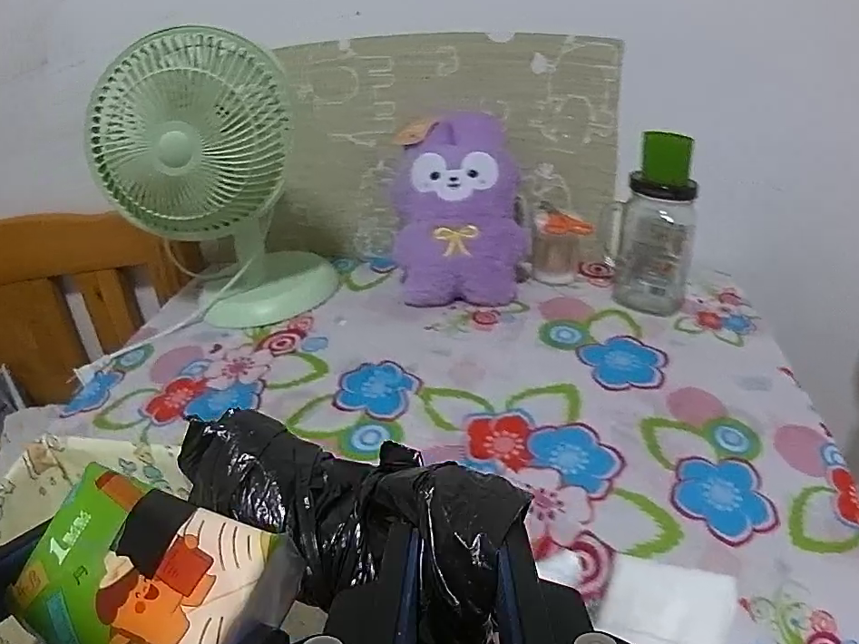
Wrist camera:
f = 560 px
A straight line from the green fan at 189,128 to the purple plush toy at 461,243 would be 11.7 inches long.
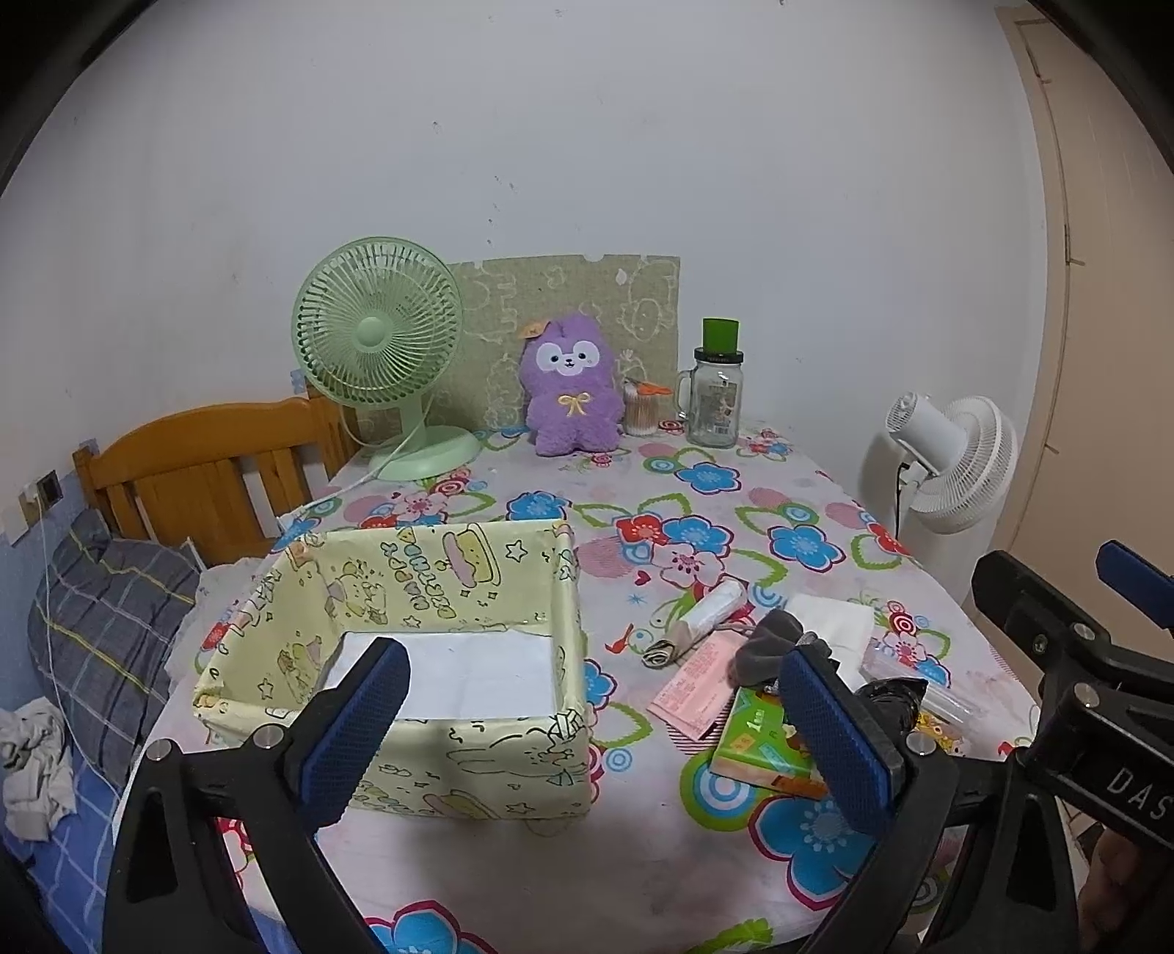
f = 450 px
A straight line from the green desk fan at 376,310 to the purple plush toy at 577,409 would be 12.0 inches long.
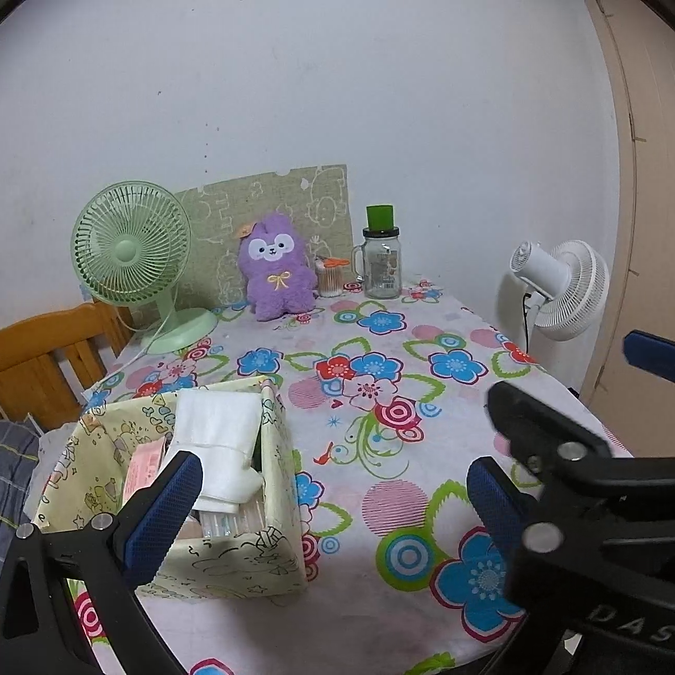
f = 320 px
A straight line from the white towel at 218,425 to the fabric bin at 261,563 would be 4.0 inches long.
